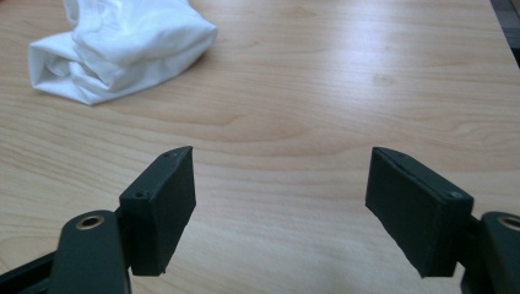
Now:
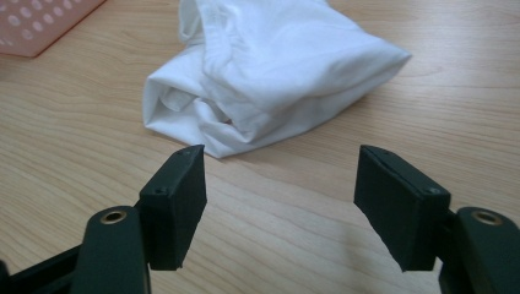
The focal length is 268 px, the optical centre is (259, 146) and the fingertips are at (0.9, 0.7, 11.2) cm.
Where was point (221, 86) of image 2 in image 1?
[87, 49]
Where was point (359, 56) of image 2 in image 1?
[181, 27]
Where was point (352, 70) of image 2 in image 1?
[178, 37]
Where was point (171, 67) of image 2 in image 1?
[51, 39]
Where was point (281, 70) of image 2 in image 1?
[127, 36]
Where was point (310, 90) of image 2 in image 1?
[144, 47]
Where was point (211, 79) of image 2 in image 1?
[79, 44]
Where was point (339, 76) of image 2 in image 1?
[168, 41]
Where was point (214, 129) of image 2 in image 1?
[84, 82]
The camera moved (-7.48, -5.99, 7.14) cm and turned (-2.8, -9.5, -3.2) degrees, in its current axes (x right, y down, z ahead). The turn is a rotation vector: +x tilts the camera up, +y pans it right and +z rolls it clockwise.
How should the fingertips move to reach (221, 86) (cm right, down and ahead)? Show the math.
In image 1: (87, 49)
Lens distortion: small
Corrected for the turn = (87, 49) rotated by (2.8, 9.5, 3.2) degrees = (147, 35)
Parallax in x = 147 − 221 = -74 px
Pixels from centre = 147 − 259 = -112 px
Depth = (focal length × move right − pixels from centre × move ahead) ÷ parallax = (268 × (-7.48) − (-112) × 7.14) ÷ (-74) = (-2004.64 − (-799.68)) ÷ (-74) = -1204.96 ÷ (-74) = 16.3 cm
Right of the camera = (x − centre x) × depth ÷ focal length = (221 − 259) × 16.3 ÷ 268 = -2.3 cm
Down from the camera = (y − centre y) × depth ÷ focal length = (86 − 146) × 16.3 ÷ 268 = -3.6 cm
From the fingertips = (right, down, depth) − fingertips = (-2.3, -3.6, 16.3) − (0.9, 0.7, 11.2) = (-3.2, -4.3, 5.1) cm
Between the fingers? no
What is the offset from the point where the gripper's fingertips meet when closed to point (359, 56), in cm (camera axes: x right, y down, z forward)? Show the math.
In image 1: (181, 27)
Lens distortion: small
Corrected for the turn = (181, 27) rotated by (2.8, 9.5, 3.2) degrees = (233, 12)
Parallax in x = 233 − 359 = -126 px
Pixels from centre = 233 − 259 = -26 px
Depth = (focal length × move right − pixels from centre × move ahead) ÷ parallax = (268 × (-7.48) − (-26) × 7.14) ÷ (-126) = (-2004.64 − (-185.64)) ÷ (-126) = -1819 ÷ (-126) = 14.4 cm
Right of the camera = (x − centre x) × depth ÷ focal length = (359 − 259) × 14.4 ÷ 268 = 5.4 cm
Down from the camera = (y − centre y) × depth ÷ focal length = (56 − 146) × 14.4 ÷ 268 = -4.8 cm
From the fingertips = (right, down, depth) − fingertips = (5.4, -4.8, 14.4) − (0.9, 0.7, 11.2) = (4.5, -5.5, 3.2) cm
Between the fingers? no
